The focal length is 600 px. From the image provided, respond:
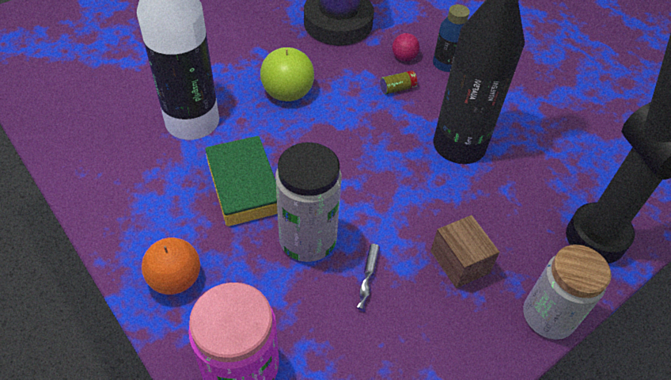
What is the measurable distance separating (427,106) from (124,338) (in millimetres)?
1155

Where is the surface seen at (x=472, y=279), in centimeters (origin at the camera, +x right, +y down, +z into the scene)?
(16.3, 10.7, 71.7)

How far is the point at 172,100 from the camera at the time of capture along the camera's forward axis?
783mm

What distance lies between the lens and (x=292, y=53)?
2.797 feet

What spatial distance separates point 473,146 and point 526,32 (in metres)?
0.329

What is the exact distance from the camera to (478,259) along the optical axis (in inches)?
26.83

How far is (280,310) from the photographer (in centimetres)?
68.6

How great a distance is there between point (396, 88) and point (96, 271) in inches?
19.07

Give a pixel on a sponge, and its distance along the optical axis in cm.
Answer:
(243, 180), 76.2 cm

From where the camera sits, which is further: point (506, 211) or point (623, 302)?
point (506, 211)

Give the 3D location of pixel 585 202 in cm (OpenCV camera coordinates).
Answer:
(33.1, 1.6, 80.1)

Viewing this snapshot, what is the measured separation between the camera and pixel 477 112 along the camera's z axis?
2.479 feet

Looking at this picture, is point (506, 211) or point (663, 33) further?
point (663, 33)

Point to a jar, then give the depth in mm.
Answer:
[566,291], 605 mm

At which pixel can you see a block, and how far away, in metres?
(464, 251), 0.687 metres

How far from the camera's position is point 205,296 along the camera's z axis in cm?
56.7

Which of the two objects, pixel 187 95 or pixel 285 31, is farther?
pixel 285 31

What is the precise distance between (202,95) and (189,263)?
240mm

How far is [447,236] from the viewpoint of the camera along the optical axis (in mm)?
699

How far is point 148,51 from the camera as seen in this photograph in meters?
0.736
